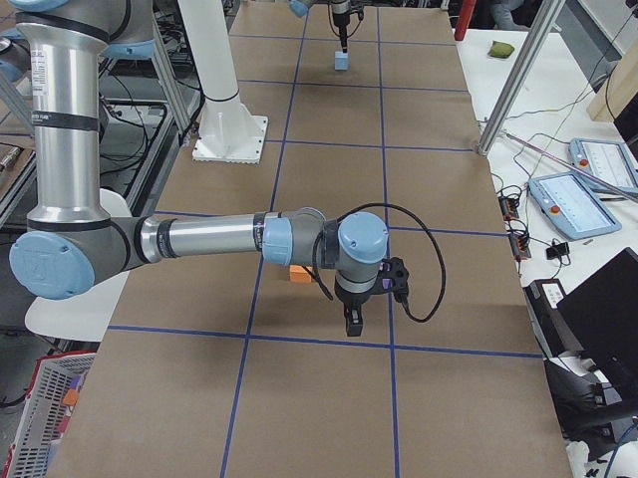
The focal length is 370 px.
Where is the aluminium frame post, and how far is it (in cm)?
(545, 16), 101.4 cm
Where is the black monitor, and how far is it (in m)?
(592, 391), 0.985 m
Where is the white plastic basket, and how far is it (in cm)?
(44, 409), 156.5 cm
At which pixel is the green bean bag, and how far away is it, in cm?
(499, 49), 201.6 cm
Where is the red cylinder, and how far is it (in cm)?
(465, 15), 202.8 cm
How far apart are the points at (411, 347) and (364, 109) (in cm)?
104.2
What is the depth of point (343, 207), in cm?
128.7
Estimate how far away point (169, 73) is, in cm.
124.7
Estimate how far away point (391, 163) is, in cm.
140.6
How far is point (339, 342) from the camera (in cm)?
101.0
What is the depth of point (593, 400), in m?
0.976
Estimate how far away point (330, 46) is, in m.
1.886
